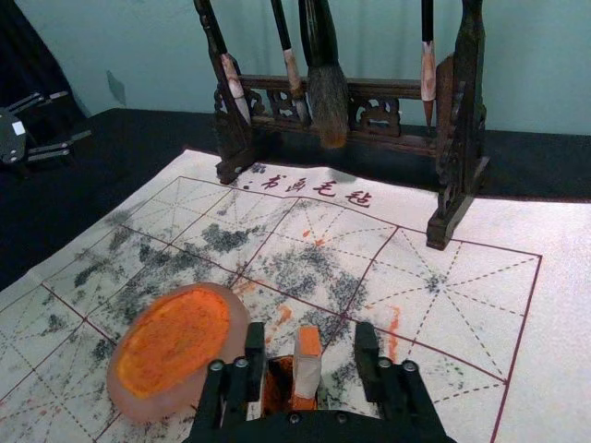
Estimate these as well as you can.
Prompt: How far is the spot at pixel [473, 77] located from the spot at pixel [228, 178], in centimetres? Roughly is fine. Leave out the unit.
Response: 27

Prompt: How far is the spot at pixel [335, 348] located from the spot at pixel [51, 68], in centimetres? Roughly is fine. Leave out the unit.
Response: 95

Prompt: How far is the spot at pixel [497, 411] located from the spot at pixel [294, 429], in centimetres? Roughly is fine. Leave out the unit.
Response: 14

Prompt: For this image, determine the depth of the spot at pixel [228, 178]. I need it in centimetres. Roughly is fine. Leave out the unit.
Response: 42

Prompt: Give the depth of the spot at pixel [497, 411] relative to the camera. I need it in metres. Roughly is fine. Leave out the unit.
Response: 0.18

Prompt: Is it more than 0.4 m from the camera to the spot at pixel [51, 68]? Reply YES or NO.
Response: YES

